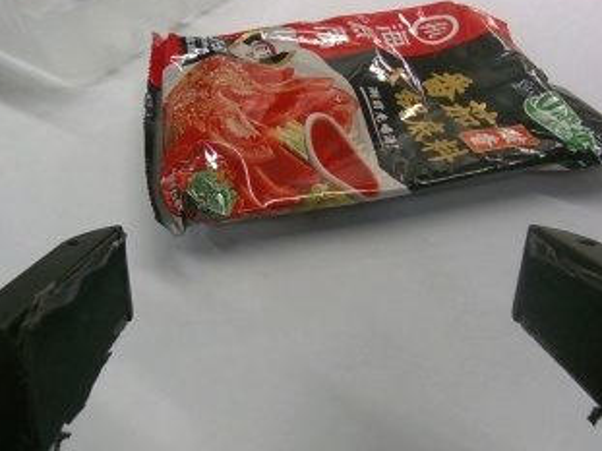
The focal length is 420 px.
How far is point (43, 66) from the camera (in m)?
0.288
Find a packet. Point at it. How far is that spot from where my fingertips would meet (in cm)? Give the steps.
Where the fingertips would meet: pixel (319, 243), depth ≈ 11.2 cm
Packet: pixel (361, 111), depth ≈ 20.6 cm
Forward = object depth - fingertip depth = 20.6 - 11.2 = 9.4 cm
Right of the fingertips ≈ 2.8 cm
Down from the fingertips ≈ -5.9 cm
Total distance = √(forward² + right² + down²) = √(9.4² + 2.8² + (-5.9)²) = 11.4 cm
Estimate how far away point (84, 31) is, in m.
0.255
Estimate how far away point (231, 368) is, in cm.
15.9
